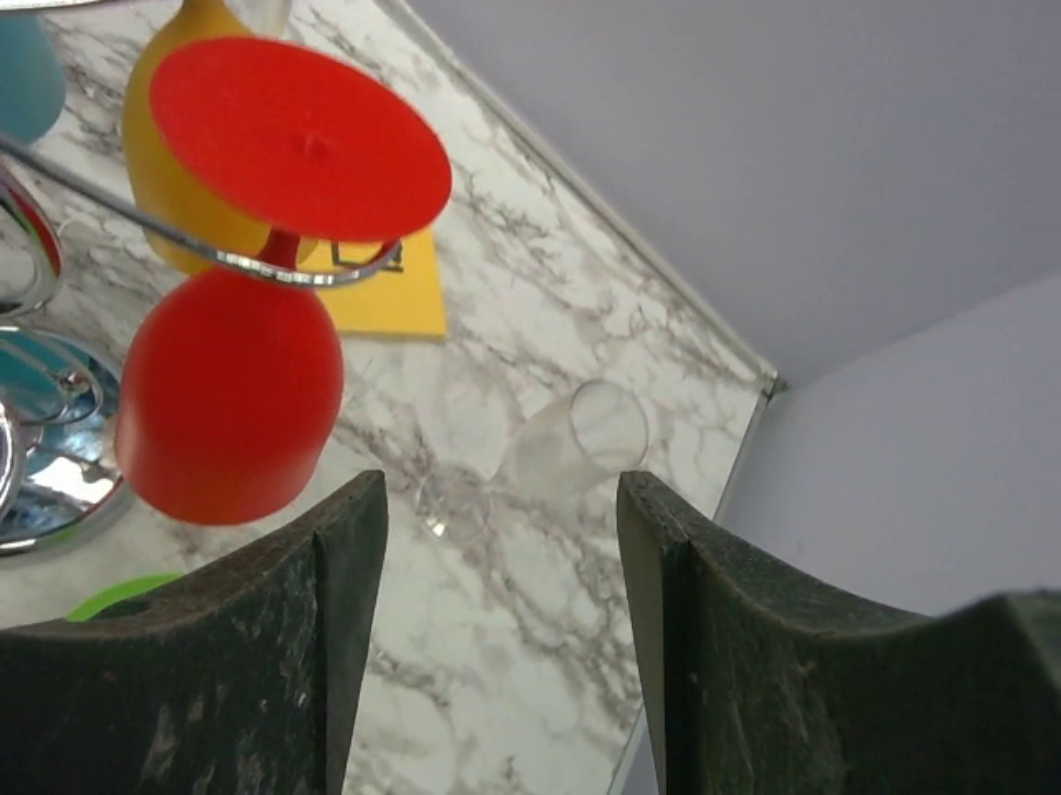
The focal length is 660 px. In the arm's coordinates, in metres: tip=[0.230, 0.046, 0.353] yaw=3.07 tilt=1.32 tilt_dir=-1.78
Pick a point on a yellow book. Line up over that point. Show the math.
Yellow book: at (400, 302)
Spot straight below the gripper: (262, 613)
Offset right in the picture ~ 0.070 m
Offset up in the picture ~ 0.250 m
Picture right, in the arm's axes = (cos(yaw), sin(yaw)) = (cos(3.07), sin(3.07)) = (-0.997, 0.072)
Picture up, in the arm's axes = (-sin(yaw), cos(yaw)) = (-0.072, -0.997)
Move = offset right * picture right + offset up * picture up = 0.070 * (-0.997, 0.072) + 0.250 * (-0.072, -0.997) = (-0.088, -0.244) m
New position = tip + move = (0.230, 0.046) + (-0.088, -0.244) = (0.142, -0.198) m
Length of the move = sqrt((-0.088)**2 + (-0.244)**2) = 0.259 m
Already lined up (within 0.02 m)? 0.259 >= 0.02, so no
